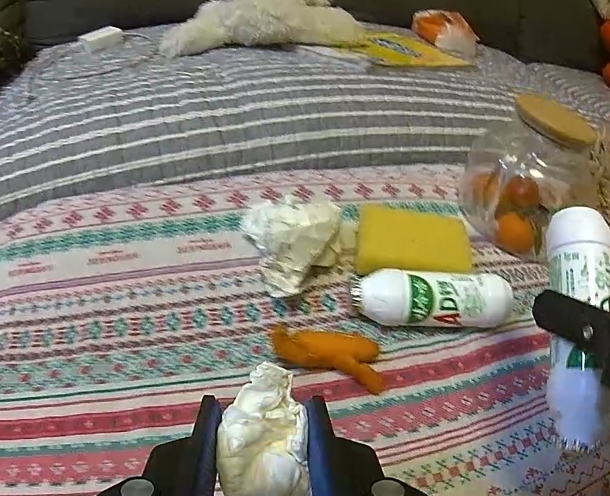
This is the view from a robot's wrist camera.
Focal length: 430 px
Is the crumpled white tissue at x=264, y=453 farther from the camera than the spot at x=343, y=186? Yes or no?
No.
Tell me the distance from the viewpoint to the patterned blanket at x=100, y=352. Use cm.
Roughly 24.4 centimetres from the viewpoint.
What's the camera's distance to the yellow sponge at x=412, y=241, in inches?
Estimated at 12.2 inches.
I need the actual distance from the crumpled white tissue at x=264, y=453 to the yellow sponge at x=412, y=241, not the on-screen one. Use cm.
Around 23.2 centimetres.
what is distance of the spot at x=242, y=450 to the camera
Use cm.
Maybe 10.5 centimetres.
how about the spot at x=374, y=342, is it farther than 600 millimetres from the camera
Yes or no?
No.
